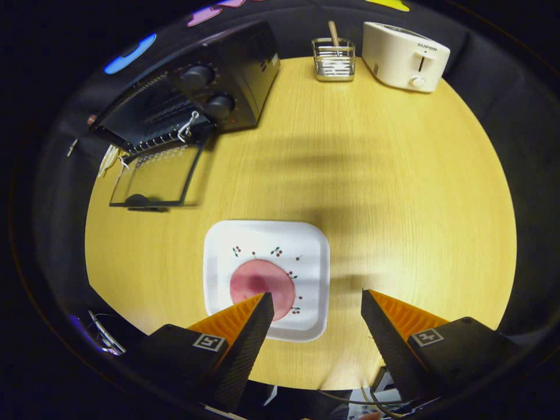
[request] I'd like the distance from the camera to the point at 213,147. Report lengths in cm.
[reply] 32.1cm
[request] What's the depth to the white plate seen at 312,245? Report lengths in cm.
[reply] 22.0cm
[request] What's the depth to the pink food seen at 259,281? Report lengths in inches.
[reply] 8.8in
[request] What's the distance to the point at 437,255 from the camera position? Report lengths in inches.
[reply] 6.8in
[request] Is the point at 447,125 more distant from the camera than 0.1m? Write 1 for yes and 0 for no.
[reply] 1
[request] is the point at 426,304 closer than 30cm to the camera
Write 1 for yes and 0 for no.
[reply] 1
